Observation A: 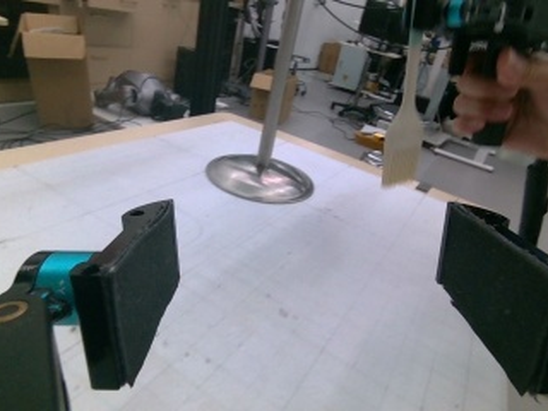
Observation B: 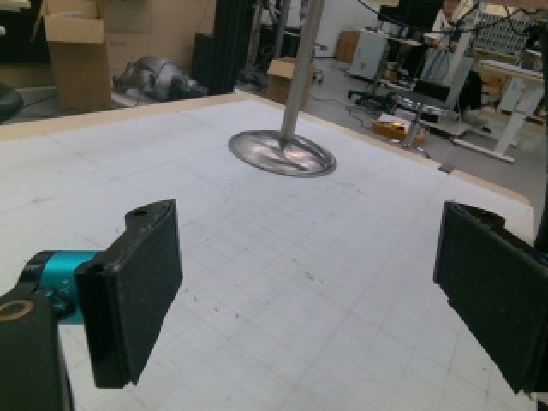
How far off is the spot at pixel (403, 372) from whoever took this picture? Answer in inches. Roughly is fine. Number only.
9
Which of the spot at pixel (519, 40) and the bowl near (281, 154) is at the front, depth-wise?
bowl near (281, 154)
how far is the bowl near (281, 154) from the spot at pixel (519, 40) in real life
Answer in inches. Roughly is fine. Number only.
170
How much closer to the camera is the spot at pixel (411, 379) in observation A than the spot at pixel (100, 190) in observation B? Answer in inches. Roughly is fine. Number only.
3
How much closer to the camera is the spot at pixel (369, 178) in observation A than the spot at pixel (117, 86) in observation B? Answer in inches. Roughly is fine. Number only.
70
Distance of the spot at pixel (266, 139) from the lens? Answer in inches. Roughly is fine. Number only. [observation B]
21
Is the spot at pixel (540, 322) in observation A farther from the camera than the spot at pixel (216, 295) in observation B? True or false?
False.
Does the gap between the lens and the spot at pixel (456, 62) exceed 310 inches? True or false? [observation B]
False.
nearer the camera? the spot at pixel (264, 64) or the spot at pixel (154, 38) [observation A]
spot at pixel (154, 38)
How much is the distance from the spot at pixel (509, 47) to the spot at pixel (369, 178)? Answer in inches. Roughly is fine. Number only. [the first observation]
14
